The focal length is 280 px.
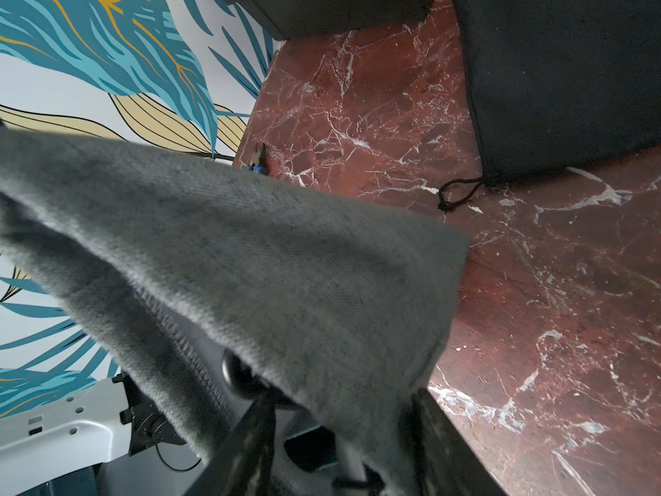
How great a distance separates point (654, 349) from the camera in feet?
0.627

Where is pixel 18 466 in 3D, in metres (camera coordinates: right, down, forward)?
(-0.263, 0.172, 0.249)

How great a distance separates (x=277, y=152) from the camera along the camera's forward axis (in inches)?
19.38

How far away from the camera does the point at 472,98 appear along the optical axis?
0.945 feet

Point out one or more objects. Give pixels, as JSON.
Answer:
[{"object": "grey pouch", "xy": [252, 257]}]

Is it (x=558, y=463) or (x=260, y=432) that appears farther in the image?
(x=558, y=463)

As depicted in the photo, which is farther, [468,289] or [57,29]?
[57,29]

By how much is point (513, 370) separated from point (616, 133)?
7.92 inches

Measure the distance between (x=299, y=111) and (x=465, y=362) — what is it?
0.425 m

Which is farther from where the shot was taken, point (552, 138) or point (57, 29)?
point (57, 29)

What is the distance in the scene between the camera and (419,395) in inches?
3.51

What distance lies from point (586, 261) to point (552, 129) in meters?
0.112

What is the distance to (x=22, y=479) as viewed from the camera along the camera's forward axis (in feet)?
0.833

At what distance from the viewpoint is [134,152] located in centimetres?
8.1

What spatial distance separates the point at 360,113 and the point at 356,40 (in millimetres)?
125

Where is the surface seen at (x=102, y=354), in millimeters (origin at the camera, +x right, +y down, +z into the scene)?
(-465, 202, 591)

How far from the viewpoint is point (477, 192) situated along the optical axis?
28.1 centimetres

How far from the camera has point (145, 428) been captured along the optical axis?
0.309 meters
